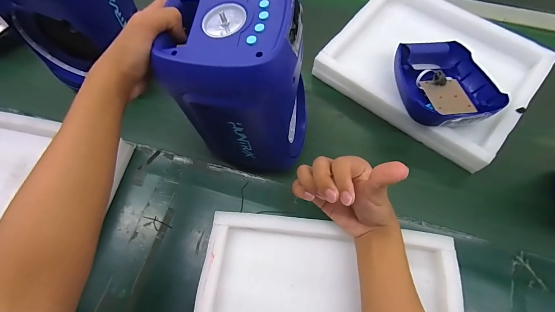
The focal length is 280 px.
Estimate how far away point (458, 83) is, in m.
0.477
